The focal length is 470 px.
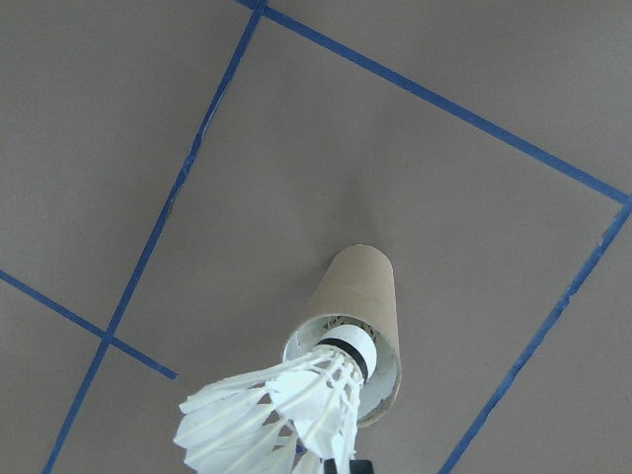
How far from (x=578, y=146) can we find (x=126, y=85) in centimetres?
44.2

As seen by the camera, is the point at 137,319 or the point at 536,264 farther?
the point at 137,319

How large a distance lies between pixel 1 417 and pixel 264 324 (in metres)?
0.359

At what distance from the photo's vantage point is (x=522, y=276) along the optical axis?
44.3 cm

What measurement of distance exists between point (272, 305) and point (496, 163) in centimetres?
26.1

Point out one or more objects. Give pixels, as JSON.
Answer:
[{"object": "cork", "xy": [348, 348]}]

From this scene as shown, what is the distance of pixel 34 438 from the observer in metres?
0.561

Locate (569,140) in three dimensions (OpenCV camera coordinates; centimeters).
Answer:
(22.9, -9.5, 42.0)

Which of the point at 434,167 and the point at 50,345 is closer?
the point at 434,167

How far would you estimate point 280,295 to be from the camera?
0.485 meters

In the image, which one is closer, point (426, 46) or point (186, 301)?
point (426, 46)

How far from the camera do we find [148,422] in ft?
1.747

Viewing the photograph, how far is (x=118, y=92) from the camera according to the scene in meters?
0.481

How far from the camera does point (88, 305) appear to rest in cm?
52.3

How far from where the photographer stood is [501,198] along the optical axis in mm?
436

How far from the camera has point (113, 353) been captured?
0.527 meters

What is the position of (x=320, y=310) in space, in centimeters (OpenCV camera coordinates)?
(0.3, 3.9, 27.6)

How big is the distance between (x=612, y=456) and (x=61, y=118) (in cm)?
66.0
